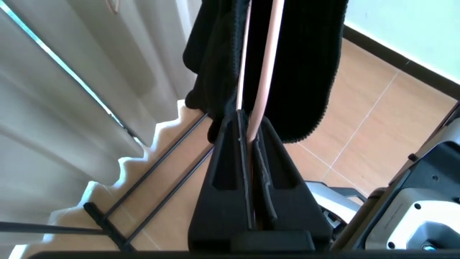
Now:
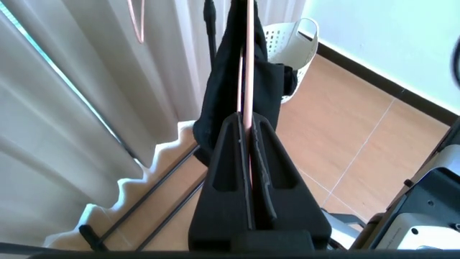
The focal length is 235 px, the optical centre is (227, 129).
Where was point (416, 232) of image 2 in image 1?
[419, 207]
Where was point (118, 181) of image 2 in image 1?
[119, 160]
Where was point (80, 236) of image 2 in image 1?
[85, 212]
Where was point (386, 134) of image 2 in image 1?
[388, 108]
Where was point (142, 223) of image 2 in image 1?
[145, 199]
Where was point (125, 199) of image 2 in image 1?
[126, 177]
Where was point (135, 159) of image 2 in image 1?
[135, 138]
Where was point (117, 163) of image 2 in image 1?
[117, 143]
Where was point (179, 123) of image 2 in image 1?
[178, 101]
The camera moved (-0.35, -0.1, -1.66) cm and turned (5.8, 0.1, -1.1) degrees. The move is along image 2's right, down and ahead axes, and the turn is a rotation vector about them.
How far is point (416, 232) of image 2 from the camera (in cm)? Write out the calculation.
Same point in image 1: (419, 207)
Lens distortion: small
Without the rotation = (419, 207) rotated by (-5.8, -0.1, 1.1) degrees = (424, 238)
Shift in x = 424 - 416 = 8 px, too small to triangulate
Estimated depth: about 30.1 cm
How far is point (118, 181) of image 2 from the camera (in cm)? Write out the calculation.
Same point in image 1: (119, 160)
Lens distortion: small
Without the rotation = (119, 160) rotated by (-5.8, -0.1, 1.1) degrees = (116, 183)
Shift in x = 116 - 118 = -2 px, too small to triangulate
Estimated depth: about 118.6 cm
